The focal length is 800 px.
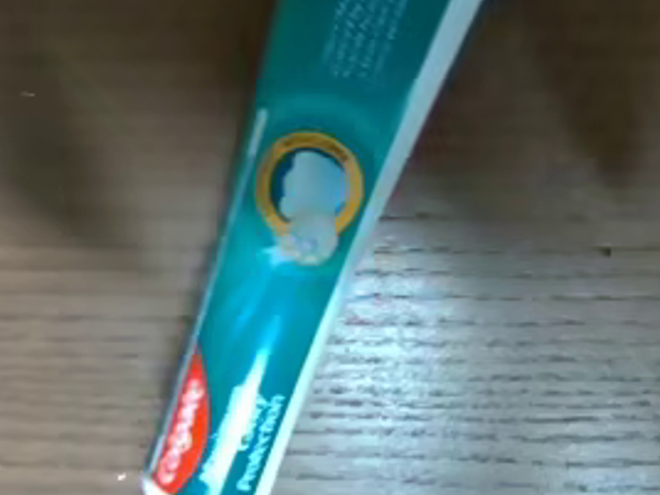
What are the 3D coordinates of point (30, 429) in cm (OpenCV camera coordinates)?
(-5.6, 3.4, 15.1)

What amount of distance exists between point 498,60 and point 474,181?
0.019 m

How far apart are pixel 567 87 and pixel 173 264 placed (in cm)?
7.0

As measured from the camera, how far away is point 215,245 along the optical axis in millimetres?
135

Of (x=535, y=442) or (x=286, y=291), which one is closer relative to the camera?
(x=286, y=291)

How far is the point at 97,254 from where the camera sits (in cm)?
13.8

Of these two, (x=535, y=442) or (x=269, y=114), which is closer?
(x=269, y=114)

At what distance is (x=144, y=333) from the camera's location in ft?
0.466

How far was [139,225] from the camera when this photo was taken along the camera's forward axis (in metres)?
0.135

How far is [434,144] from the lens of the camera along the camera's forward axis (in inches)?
4.95

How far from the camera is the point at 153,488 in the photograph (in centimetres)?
12.7

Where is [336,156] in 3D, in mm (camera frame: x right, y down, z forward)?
(1, -12, 110)

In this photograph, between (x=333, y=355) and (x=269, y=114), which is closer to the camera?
(x=269, y=114)

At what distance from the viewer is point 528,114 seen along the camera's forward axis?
0.123 meters

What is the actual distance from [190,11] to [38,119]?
3.1cm

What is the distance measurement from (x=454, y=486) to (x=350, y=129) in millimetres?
74

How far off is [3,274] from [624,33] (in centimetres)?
10.9

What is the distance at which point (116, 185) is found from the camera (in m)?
0.134

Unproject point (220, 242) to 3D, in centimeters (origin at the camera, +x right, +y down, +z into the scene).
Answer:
(-1.6, -0.1, 12.3)

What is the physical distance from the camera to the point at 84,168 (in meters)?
0.133
